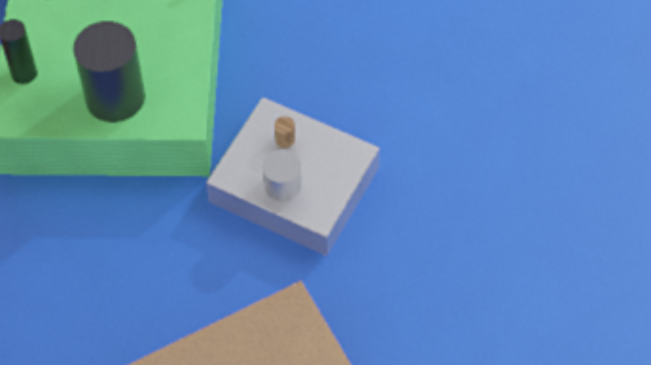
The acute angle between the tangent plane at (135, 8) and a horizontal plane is 0°.
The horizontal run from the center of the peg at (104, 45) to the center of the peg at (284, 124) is 0.085 metres.
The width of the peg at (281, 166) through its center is 0.019 metres.
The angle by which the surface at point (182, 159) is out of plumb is 0°.
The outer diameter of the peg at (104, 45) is 0.030 metres.
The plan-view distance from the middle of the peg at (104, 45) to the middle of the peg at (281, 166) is 0.093 metres.
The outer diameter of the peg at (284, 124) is 0.010 metres.
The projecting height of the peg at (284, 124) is 0.013 metres.
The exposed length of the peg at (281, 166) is 0.017 metres.
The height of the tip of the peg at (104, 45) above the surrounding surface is 0.043 metres.
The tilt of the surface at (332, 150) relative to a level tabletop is 0°.
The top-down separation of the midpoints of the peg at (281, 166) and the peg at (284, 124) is 0.026 metres.
